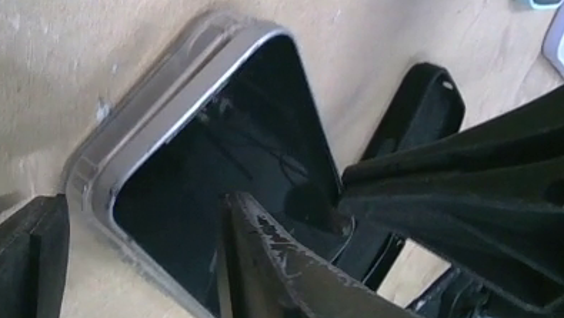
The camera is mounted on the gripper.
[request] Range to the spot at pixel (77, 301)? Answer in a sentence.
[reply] In this image, the depth of the spot at pixel (77, 301) is roughly 7 in.
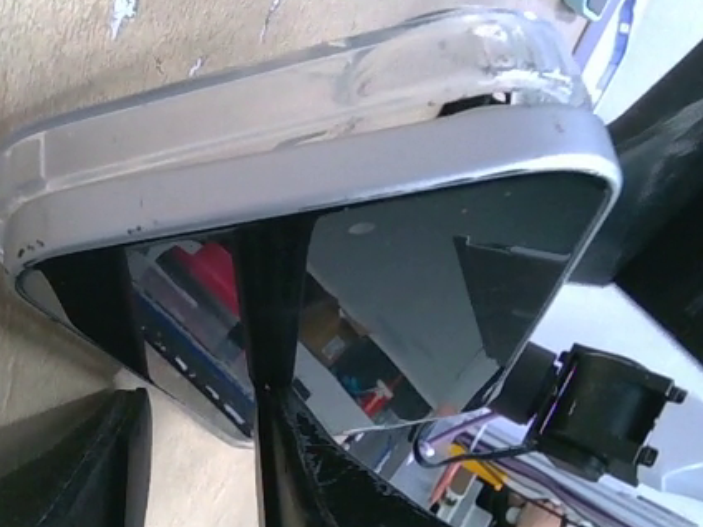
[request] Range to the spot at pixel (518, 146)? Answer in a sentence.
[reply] In this image, the depth of the spot at pixel (518, 146) is roughly 4 in.
